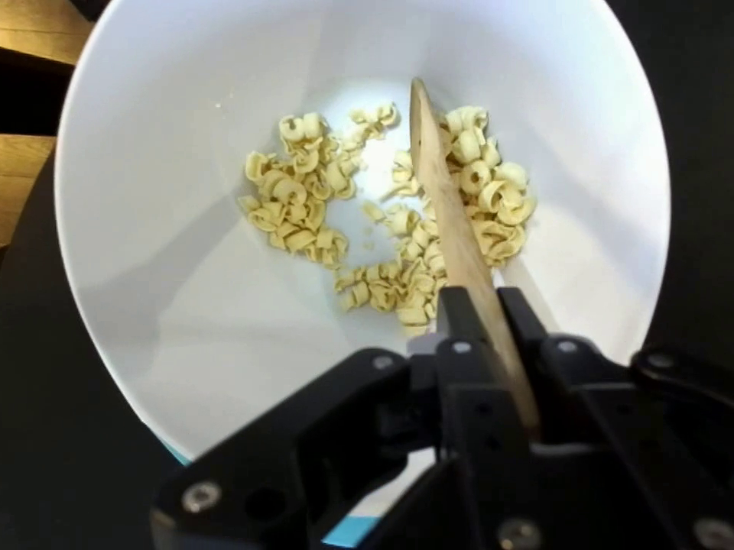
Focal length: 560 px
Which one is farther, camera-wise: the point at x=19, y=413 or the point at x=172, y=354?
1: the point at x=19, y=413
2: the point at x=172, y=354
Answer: 1
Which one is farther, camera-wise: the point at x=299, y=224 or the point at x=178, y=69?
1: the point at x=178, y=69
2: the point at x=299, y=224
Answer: 2
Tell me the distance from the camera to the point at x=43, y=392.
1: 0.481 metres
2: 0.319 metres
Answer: 1
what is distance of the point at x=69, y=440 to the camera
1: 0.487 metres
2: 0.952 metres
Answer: 1
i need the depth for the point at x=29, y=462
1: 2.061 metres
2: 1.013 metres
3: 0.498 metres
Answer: 3
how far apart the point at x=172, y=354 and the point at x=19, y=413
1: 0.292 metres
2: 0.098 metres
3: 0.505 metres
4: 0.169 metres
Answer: 1
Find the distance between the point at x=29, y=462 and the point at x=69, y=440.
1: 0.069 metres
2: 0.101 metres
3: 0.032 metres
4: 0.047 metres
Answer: 4
